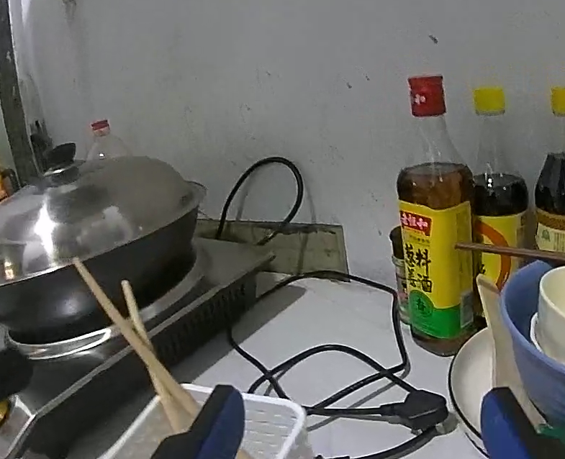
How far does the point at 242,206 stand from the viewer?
27.06 inches

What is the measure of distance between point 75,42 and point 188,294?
0.72 metres

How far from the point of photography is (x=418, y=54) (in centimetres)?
43.7

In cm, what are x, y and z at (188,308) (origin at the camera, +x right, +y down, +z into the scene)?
(-9.8, 7.9, 44.0)

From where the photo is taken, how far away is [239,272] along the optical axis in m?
0.50

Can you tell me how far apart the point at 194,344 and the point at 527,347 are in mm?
374

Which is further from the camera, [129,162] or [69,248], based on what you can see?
[129,162]

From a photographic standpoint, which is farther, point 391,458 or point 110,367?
point 110,367

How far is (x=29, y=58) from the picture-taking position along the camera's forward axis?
1.03 m

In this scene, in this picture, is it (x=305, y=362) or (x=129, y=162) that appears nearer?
(x=305, y=362)

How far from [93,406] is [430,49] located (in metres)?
0.50

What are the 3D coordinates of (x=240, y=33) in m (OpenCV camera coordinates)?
(-0.067, -0.274, 0.575)

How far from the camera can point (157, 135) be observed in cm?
76.3

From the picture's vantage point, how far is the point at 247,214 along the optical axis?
27.15 inches

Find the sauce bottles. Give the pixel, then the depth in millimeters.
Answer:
[516,218], 367 millimeters

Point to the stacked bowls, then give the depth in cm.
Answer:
(561,339), 21.5 cm

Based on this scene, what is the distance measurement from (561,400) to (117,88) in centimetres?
85.5

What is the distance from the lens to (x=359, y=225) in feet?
1.86

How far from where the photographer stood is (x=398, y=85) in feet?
1.53
